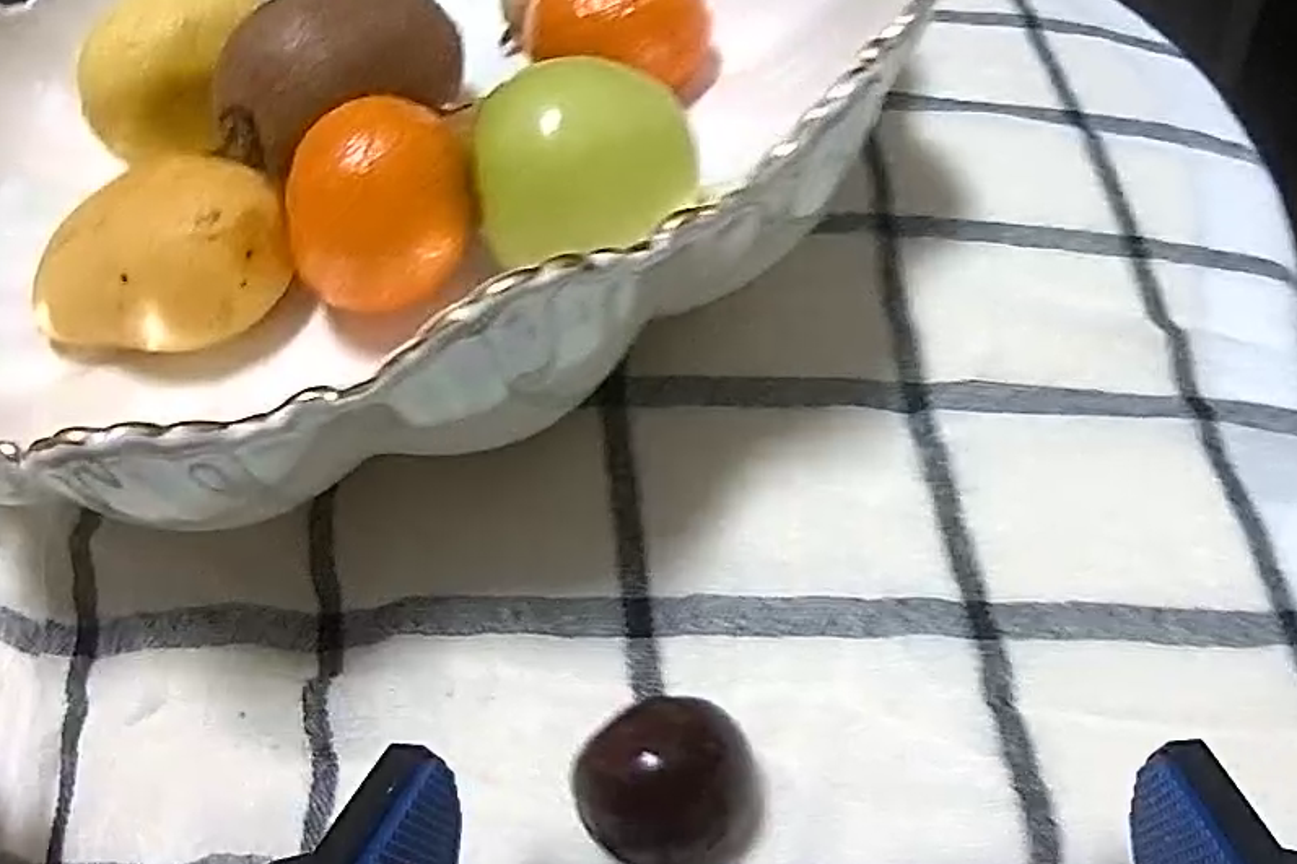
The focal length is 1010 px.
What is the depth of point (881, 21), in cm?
18.9
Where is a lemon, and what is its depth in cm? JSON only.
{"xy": [148, 61], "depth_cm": 20.3}
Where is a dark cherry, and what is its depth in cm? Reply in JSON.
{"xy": [664, 772], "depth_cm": 13.8}
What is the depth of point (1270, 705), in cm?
16.6
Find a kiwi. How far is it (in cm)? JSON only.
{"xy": [321, 46], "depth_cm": 19.7}
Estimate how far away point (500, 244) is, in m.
0.190
